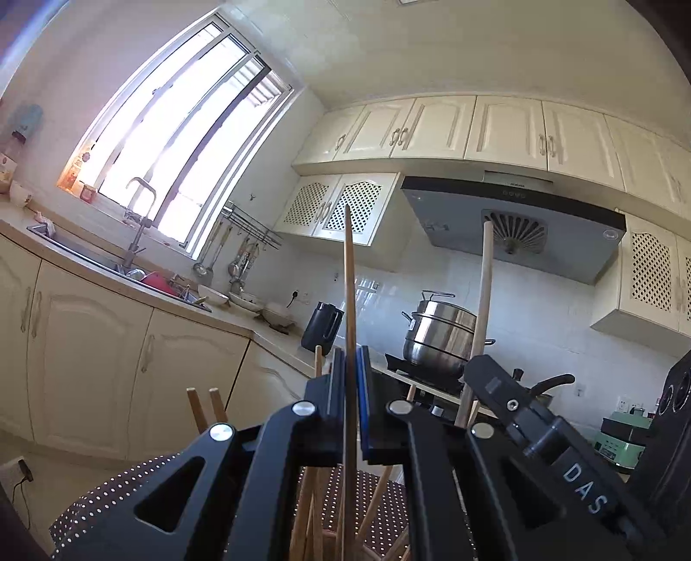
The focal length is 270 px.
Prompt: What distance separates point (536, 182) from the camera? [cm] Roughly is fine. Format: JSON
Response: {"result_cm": 87}

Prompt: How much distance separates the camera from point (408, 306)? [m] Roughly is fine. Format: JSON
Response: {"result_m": 1.35}

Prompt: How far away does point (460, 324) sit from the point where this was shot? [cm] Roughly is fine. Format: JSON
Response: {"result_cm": 88}

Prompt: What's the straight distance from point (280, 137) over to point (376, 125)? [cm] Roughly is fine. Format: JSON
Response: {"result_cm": 65}

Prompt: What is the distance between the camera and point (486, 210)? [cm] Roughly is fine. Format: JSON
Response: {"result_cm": 92}

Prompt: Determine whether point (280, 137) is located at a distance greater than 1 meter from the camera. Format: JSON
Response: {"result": true}

